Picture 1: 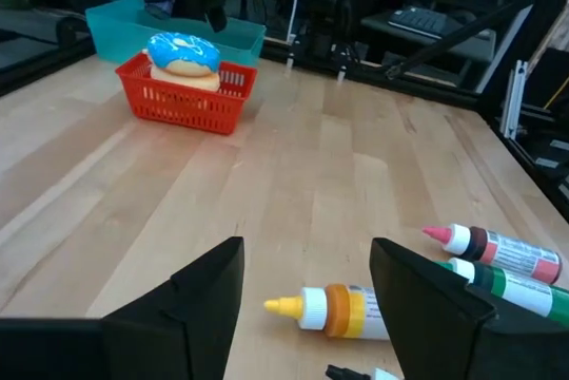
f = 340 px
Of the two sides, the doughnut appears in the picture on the left.
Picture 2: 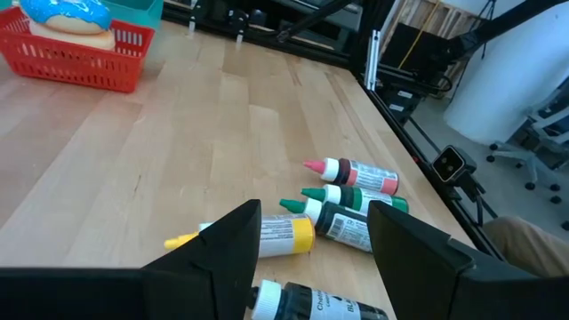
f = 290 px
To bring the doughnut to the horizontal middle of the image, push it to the right.
